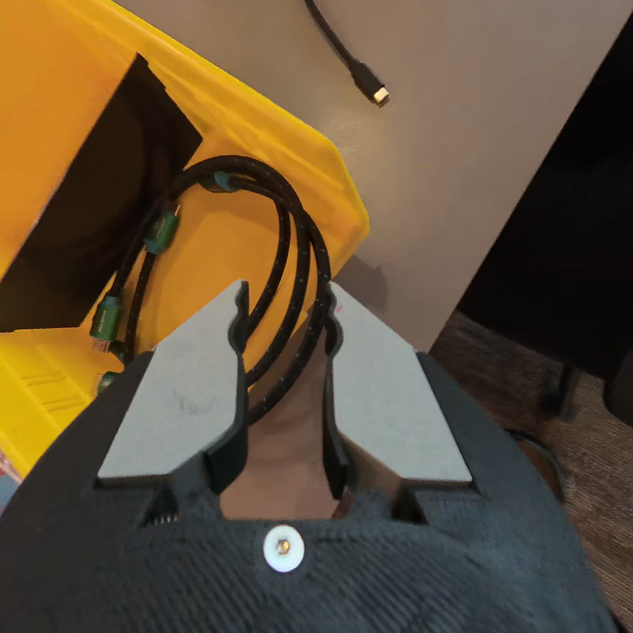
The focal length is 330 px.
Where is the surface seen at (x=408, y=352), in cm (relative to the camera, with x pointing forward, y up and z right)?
(9.6, -1.0, 2.5)

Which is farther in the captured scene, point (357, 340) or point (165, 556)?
point (357, 340)

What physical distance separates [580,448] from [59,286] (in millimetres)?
1064

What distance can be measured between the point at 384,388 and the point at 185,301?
206mm

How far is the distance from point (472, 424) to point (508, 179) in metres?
0.187

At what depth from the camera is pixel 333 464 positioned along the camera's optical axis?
0.247 ft

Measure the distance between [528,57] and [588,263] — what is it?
20.4 cm

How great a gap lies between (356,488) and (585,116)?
41.0 cm

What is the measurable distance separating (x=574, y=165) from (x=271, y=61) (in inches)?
11.38

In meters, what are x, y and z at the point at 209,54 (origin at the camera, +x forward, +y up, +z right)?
(0.258, 0.208, -0.087)

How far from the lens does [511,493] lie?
6.5 cm

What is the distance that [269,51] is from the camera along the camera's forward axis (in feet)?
0.811

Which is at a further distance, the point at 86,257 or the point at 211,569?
the point at 86,257

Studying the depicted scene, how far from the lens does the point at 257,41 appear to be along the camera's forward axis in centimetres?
25.0

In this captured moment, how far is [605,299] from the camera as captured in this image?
1.104 feet

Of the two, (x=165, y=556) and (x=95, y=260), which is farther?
(x=95, y=260)

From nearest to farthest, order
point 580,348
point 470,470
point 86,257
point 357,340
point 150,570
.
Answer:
point 150,570 → point 470,470 → point 357,340 → point 86,257 → point 580,348

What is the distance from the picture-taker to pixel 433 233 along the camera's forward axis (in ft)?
0.714

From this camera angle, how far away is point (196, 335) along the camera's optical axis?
0.097 m

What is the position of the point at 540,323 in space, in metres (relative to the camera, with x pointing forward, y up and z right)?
(0.379, -0.008, 0.234)

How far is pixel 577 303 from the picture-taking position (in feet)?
1.147

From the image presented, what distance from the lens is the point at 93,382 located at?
22.3 cm

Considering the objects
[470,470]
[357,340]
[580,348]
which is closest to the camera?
[470,470]
